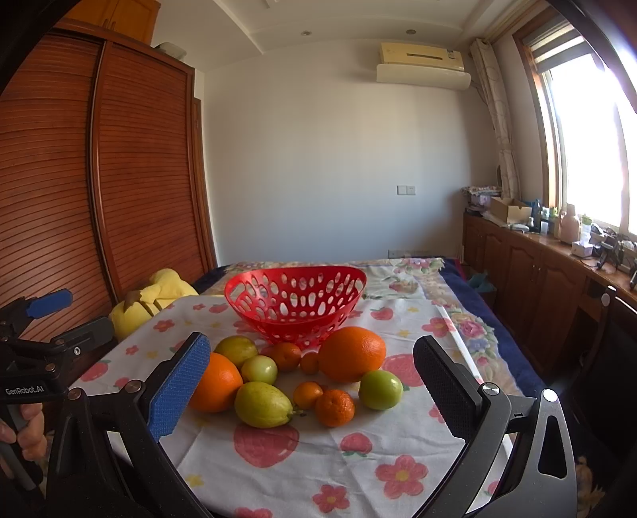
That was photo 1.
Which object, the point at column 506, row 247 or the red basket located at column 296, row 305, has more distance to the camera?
the point at column 506, row 247
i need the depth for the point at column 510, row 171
roughly 55.1 inches
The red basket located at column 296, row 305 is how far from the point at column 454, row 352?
roughly 12.9 inches
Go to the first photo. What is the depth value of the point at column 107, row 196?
roughly 27.2 inches
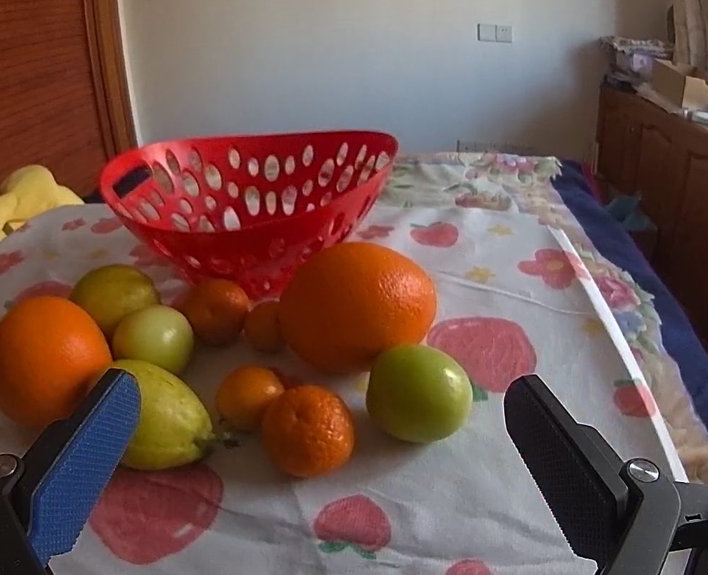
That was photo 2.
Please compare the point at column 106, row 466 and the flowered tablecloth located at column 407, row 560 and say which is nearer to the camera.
the point at column 106, row 466
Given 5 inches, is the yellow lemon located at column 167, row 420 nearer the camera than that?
no
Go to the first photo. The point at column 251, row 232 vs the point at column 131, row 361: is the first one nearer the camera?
no
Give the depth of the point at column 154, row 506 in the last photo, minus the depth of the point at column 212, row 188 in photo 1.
-83.4 inches
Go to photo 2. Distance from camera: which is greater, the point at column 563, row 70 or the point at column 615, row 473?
the point at column 563, row 70
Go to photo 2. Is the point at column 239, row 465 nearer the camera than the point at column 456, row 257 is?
yes
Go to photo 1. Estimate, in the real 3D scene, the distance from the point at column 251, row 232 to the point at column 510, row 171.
roughly 97.4 inches
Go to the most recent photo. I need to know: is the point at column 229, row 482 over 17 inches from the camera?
no
